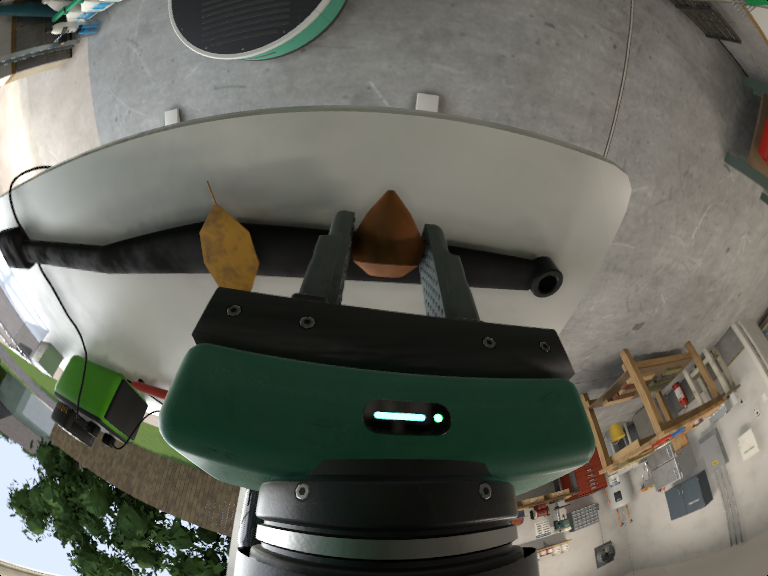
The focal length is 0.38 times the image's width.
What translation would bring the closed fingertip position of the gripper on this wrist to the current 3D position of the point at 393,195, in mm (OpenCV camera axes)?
(3, -17, -16)

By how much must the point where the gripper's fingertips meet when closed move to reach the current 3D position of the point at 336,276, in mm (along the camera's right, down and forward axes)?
(-20, 27, -53)

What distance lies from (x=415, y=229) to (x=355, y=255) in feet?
0.110

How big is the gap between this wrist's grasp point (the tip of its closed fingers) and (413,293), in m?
0.090

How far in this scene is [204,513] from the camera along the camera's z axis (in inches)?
207.55

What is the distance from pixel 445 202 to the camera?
0.187 m

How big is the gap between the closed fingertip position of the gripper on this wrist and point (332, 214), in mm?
53

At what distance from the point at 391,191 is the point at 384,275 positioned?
4.5 cm

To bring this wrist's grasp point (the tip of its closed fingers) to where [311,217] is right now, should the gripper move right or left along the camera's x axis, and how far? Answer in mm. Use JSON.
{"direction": "left", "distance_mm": 53}

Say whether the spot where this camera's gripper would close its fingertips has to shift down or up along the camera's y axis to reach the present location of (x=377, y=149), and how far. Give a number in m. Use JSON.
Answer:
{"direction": "up", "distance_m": 0.054}

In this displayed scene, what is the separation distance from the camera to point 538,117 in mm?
902

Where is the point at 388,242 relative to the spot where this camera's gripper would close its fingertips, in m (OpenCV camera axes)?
(0.000, 0.010, -0.027)

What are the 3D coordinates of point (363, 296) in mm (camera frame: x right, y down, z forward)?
(-17, 7, 244)

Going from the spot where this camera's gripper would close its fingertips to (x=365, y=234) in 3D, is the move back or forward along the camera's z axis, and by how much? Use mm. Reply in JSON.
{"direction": "back", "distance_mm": 23}

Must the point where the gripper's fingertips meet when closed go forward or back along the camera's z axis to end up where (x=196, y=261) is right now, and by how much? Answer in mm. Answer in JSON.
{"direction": "forward", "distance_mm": 29}

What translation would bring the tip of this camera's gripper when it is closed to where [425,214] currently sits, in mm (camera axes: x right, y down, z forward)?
(27, -19, 32)

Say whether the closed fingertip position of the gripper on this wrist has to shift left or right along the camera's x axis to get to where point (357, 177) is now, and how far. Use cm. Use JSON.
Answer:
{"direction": "left", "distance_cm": 1.9}

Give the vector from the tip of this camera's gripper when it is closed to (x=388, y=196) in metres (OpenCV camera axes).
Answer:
(0.000, -0.016, -0.017)

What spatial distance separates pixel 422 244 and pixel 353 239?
3.5cm

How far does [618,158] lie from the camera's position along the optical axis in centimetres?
95.3
